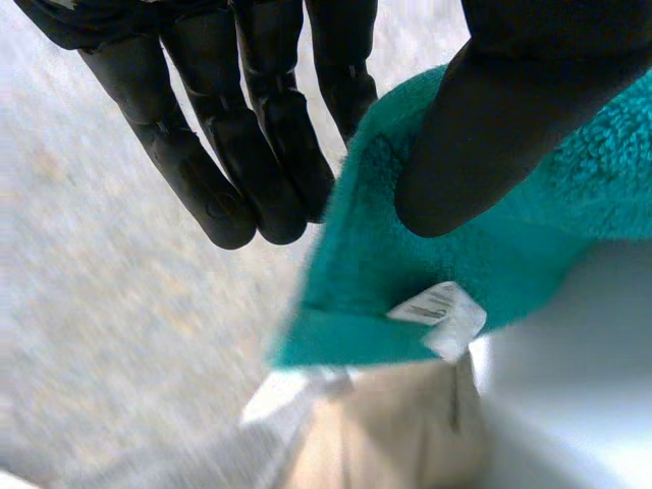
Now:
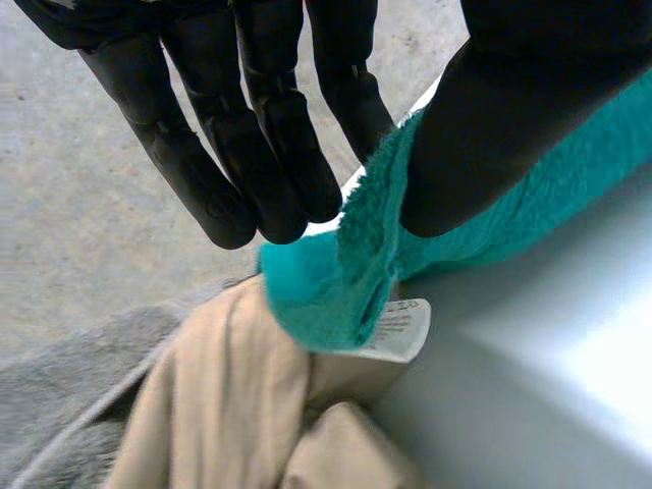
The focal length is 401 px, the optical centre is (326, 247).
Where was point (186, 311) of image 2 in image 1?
[290, 427]
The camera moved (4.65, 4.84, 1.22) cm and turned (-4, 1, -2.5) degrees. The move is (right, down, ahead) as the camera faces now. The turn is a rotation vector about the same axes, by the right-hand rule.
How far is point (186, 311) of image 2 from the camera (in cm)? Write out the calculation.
Match in image 1: (290, 427)
Lens distortion: small
Without the rotation = (290, 427) rotated by (4, -1, 2.5) degrees = (277, 393)
Shift in x = 277 - 186 = 91 px
Pixels from centre = 277 - 326 = -49 px
Depth = (focal length * move right - pixels from centre * move ahead) / shift = (401 * 4.65 - (-49) * 1.22) / 91 = (1864.65 - (-59.78)) / 91 = 1924.43 / 91 = 21.1 cm
